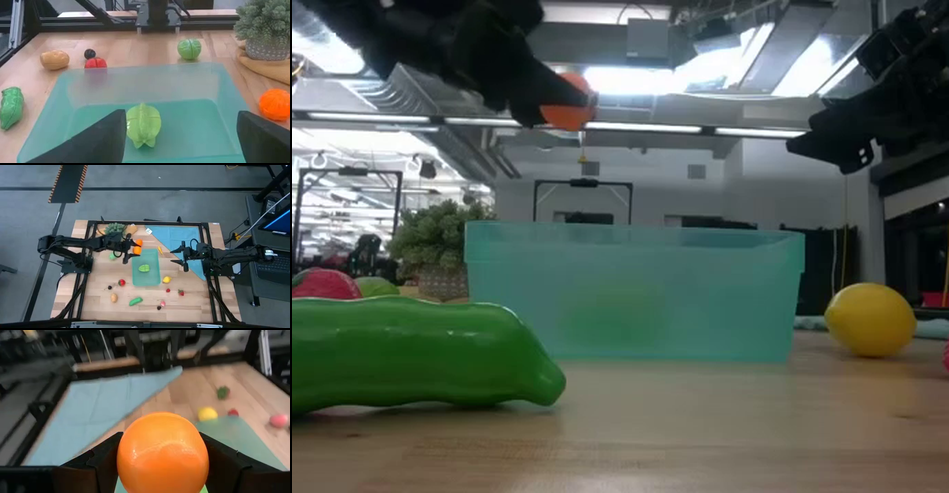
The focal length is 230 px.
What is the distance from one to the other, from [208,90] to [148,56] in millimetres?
197

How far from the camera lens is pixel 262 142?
0.269 feet

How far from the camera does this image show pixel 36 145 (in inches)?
10.16

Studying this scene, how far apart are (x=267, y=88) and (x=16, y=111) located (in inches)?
16.74

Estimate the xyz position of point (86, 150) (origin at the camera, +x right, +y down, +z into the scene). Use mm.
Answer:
(-17, 20, 69)

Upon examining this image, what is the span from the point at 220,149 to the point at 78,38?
0.487 meters

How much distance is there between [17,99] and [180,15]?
0.473m

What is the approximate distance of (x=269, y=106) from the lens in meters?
0.341

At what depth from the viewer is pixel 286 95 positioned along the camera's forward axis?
0.343 metres

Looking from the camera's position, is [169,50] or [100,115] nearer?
[100,115]

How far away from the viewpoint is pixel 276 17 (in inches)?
15.51

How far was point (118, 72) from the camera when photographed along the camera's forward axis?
37.1 cm

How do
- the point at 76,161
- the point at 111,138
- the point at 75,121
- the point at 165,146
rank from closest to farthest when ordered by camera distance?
the point at 76,161, the point at 111,138, the point at 165,146, the point at 75,121

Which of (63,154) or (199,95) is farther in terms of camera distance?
(199,95)

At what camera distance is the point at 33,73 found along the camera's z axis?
1.644 feet

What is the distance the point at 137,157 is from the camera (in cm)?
30.6

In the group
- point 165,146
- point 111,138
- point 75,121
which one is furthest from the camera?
point 75,121

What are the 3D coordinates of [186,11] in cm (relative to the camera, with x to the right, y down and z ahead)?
(12.2, -20.6, 69.1)

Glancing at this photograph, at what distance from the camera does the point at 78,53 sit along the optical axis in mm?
572

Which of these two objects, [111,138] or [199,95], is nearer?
[111,138]

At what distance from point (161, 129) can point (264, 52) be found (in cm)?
25.9

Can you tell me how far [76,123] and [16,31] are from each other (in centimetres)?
39.0

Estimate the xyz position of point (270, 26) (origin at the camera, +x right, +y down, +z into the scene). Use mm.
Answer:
(226, -98, 408)
